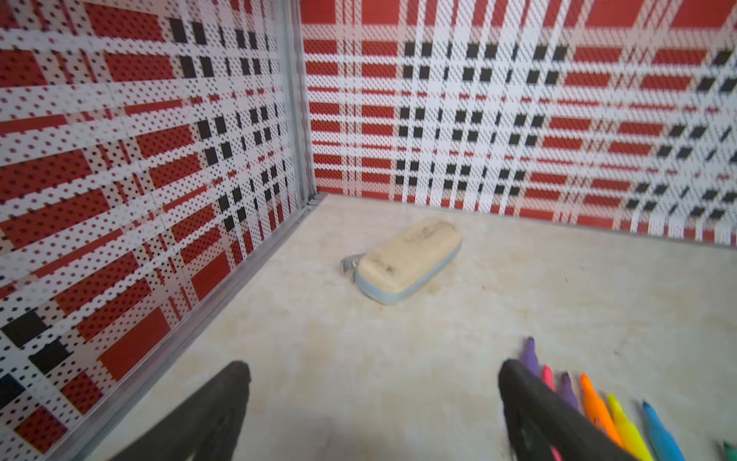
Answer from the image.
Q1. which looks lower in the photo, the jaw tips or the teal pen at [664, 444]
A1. the teal pen at [664, 444]

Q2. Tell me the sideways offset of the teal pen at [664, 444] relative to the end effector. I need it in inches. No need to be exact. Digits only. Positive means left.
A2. -9

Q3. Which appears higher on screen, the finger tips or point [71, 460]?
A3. the finger tips

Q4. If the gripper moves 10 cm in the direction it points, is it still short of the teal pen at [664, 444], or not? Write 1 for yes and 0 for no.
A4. 0

